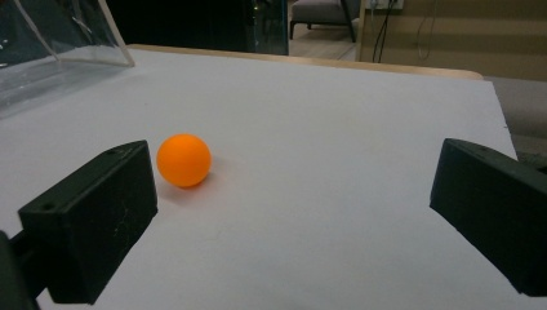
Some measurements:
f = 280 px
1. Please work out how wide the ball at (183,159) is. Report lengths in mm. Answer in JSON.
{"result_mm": 40}
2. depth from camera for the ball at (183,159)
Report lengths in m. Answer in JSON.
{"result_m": 0.200}
